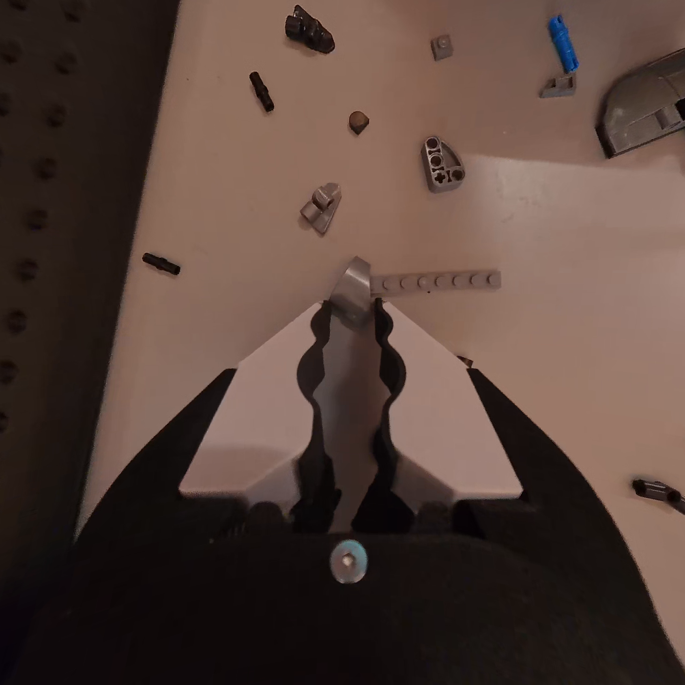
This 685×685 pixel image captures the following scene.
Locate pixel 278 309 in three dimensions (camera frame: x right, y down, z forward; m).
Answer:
(-0.031, -0.016, 0.158)

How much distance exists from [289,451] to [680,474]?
0.637 feet

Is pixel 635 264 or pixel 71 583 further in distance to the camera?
pixel 635 264

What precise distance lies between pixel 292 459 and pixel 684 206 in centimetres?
20.6

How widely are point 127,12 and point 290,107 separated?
73 mm

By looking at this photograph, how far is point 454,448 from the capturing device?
71 mm

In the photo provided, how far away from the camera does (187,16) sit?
15.3cm

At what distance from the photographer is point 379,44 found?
149 millimetres

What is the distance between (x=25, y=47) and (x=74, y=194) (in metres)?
0.062

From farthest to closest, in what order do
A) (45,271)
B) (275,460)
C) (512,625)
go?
(45,271), (275,460), (512,625)

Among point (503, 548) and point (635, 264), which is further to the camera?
point (635, 264)

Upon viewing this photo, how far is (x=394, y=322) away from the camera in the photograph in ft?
0.375

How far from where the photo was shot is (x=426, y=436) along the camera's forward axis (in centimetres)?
7.4

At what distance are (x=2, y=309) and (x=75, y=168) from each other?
0.219 ft

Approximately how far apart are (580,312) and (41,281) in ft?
0.787

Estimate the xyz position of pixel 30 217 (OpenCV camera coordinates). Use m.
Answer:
(-0.130, -0.052, 0.140)

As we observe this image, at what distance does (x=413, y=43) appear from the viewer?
149 mm

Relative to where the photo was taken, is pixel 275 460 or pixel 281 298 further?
pixel 281 298

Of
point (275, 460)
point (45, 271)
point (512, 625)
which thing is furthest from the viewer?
point (45, 271)

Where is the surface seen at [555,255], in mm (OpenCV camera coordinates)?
(101, -41, 150)

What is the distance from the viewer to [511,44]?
146 millimetres

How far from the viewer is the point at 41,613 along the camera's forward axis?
0.516ft

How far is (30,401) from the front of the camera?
0.144 m
